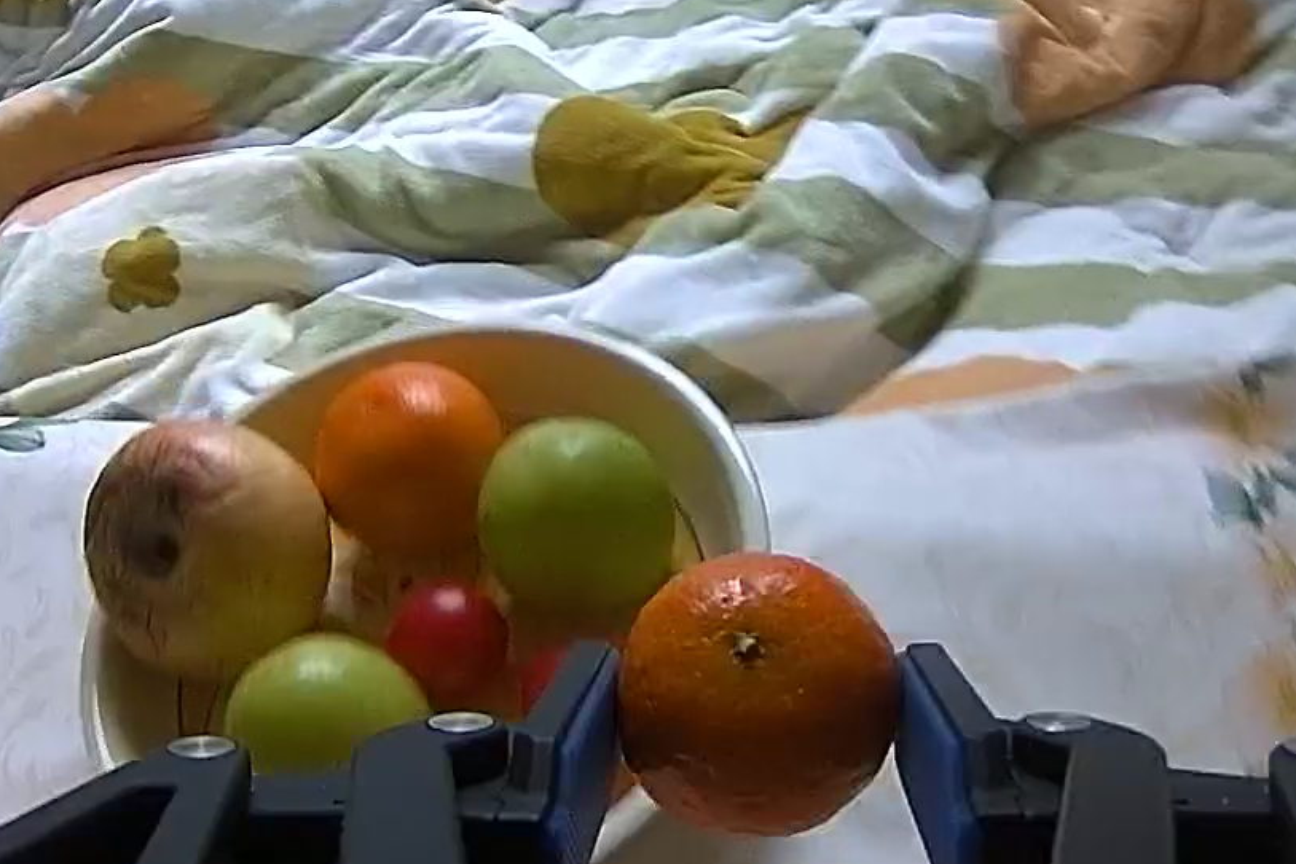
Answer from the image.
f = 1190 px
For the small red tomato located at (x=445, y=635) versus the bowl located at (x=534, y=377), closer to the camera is the small red tomato.
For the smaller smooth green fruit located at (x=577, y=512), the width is 5.2 cm.
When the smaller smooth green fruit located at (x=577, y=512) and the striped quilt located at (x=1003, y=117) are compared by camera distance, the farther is the striped quilt.
